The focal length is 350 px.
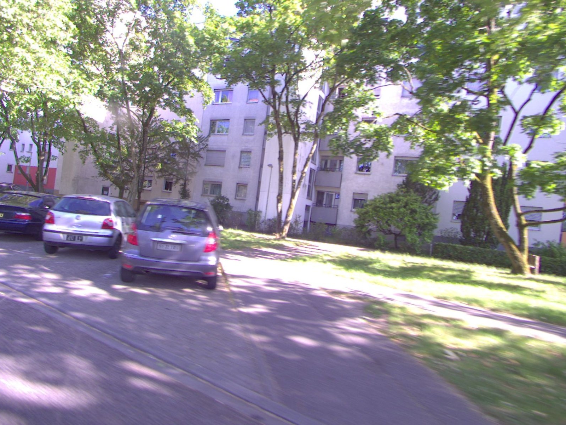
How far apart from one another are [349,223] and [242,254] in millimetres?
16234

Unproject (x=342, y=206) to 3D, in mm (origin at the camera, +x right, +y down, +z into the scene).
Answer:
(4568, -448, 26870)

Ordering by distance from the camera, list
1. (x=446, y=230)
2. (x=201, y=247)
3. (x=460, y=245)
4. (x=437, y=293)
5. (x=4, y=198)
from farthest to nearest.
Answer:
(x=446, y=230) → (x=460, y=245) → (x=4, y=198) → (x=437, y=293) → (x=201, y=247)

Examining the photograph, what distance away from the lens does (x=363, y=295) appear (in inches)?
288

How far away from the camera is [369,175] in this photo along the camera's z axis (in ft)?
86.1

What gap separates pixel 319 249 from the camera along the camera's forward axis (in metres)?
16.5

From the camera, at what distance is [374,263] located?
12.9 m

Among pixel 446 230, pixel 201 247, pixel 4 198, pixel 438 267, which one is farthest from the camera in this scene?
pixel 446 230

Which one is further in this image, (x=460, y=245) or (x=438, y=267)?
(x=460, y=245)

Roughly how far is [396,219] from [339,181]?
7.62 m

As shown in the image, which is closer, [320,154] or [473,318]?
[473,318]

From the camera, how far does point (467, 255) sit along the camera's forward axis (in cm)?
1882

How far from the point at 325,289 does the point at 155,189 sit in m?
30.9

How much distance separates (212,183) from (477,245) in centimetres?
2179

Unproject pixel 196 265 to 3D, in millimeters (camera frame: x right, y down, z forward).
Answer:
(-1508, 893, 6034)

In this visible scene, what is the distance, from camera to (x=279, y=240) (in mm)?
17613

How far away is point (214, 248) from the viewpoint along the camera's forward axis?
6.26 metres

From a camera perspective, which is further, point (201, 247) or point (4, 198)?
point (4, 198)

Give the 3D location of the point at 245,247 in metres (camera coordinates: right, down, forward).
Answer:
(-1.44, 1.31, 13.44)

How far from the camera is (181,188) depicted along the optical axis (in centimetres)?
3347

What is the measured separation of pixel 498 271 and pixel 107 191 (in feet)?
128

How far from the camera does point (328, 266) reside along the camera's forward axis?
36.0 ft

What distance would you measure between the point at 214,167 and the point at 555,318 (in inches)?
1108
